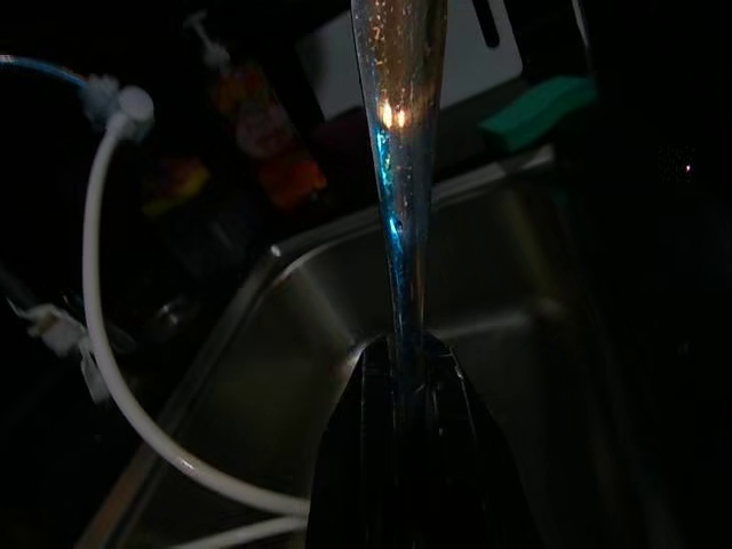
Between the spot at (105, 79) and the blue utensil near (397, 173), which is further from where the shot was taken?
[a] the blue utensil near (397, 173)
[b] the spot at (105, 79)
[b]
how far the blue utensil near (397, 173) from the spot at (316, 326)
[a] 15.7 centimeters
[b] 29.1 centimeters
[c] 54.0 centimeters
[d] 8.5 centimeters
[c]
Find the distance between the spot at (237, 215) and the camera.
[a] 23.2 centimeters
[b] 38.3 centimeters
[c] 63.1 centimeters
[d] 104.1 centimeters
[c]
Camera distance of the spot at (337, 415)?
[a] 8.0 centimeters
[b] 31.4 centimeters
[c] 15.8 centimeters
[a]
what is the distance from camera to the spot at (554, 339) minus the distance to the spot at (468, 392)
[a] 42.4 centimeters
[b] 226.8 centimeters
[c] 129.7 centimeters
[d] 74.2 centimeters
[a]
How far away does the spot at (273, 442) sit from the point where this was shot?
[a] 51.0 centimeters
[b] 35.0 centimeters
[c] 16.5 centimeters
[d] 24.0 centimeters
[a]
